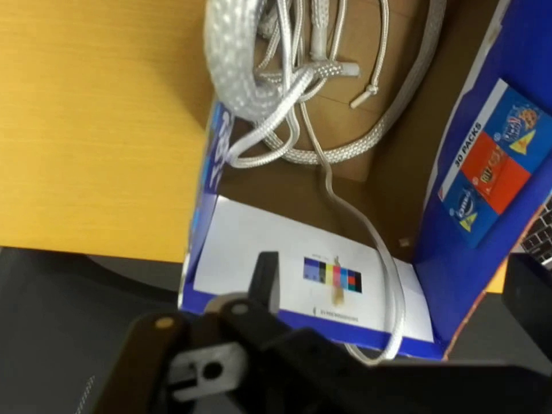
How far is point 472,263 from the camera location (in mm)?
229

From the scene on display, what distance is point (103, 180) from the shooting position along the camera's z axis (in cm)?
43.9

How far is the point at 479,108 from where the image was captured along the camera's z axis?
0.232m

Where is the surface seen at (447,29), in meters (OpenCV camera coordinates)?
(0.149, -0.154, 0.354)

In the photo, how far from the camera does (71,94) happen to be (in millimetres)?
394

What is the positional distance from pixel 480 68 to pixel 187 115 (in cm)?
26.2

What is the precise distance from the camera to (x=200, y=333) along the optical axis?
0.375 ft

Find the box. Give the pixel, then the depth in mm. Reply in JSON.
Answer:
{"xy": [404, 196], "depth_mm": 333}

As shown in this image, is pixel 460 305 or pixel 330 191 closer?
pixel 460 305

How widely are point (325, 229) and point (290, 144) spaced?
6.18 inches

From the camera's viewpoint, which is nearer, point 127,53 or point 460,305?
point 460,305

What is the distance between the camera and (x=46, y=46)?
0.373m

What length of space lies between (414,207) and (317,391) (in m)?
0.250

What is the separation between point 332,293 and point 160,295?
0.428 metres

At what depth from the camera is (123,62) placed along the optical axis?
38.0 centimetres

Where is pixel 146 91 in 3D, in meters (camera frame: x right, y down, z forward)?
(-0.116, -0.104, 0.393)

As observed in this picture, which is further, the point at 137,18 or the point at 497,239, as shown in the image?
the point at 137,18

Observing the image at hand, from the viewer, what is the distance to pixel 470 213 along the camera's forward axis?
9.19 inches
